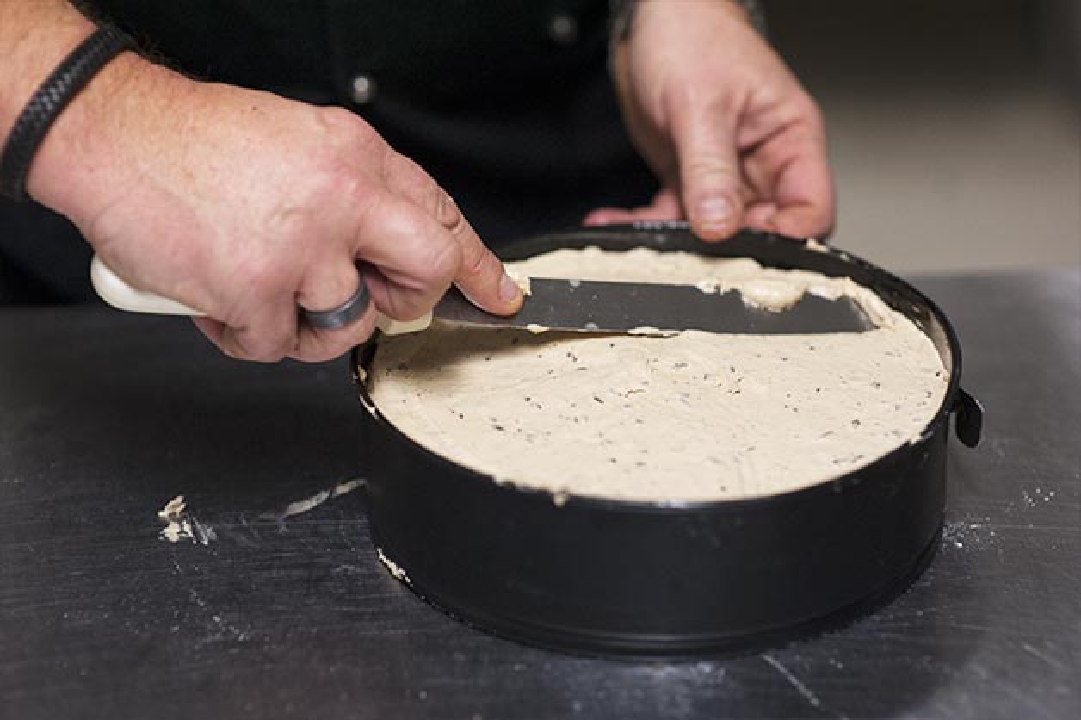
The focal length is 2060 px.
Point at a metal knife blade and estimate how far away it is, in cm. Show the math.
Position in the image: (654, 312)
Endpoints: (438, 305), (868, 319)
Size in the image = √((868 - 438)² + (319 - 305)²) = 430 px
True size ≈ 18.2 cm
Distance from the camera = focal length × true size / size in the image = 2060 × 18.2 / 430 = 87.2 cm
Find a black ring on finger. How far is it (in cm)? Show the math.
Position in the image: (339, 312)
Endpoints: (308, 324), (370, 298)
Size in the image = √((370 - 308)² + (324 - 298)²) = 67 px
True size ≈ 2.5 cm
Distance from the camera = focal length × true size / size in the image = 2060 × 2.5 / 67 = 76.9 cm
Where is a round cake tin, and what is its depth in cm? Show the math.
Position in the image: (668, 545)
Endpoints: (384, 555), (978, 436)
Size in the image = √((978 - 384)² + (555 - 436)²) = 606 px
True size ≈ 22.1 cm
Distance from the camera = focal length × true size / size in the image = 2060 × 22.1 / 606 = 75.1 cm
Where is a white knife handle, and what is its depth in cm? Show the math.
Position in the image: (172, 307)
Endpoints: (90, 279), (424, 328)
Size in the image = √((424 - 90)² + (328 - 279)²) = 338 px
True size ≈ 12.4 cm
Distance from the camera = focal length × true size / size in the image = 2060 × 12.4 / 338 = 75.6 cm
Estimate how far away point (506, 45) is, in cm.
108.5
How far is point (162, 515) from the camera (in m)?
0.856
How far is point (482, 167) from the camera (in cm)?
110.8
